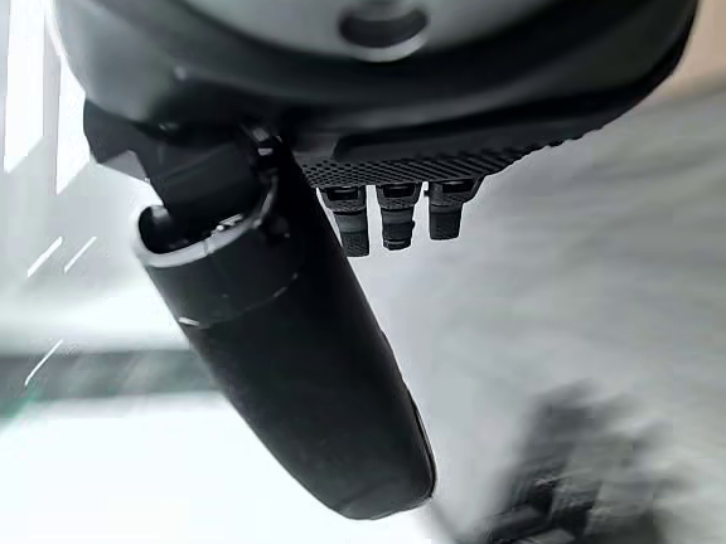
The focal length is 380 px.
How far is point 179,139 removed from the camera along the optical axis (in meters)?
0.054

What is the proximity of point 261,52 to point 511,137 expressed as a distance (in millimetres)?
42

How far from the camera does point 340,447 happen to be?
79mm

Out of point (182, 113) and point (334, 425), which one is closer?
point (182, 113)

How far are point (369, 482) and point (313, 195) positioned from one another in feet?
0.212

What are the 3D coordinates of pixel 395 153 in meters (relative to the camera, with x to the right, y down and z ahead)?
(0.006, -0.021, 0.068)

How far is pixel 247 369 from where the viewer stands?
6.6 cm

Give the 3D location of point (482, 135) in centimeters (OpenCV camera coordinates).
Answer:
(2.0, -2.2, 6.5)

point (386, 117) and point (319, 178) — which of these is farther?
point (319, 178)

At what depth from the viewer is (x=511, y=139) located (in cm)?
6.7

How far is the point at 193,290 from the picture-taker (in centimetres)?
5.9

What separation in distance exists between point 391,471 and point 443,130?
7.1 centimetres

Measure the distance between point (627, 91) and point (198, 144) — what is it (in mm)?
67

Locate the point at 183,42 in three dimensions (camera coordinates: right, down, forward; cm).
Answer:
(-2.1, -2.6, 4.4)

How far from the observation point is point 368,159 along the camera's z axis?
0.233ft

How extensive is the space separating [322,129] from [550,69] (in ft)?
0.106

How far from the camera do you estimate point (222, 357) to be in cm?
6.5

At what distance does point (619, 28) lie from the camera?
0.054 m

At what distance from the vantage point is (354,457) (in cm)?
8.1
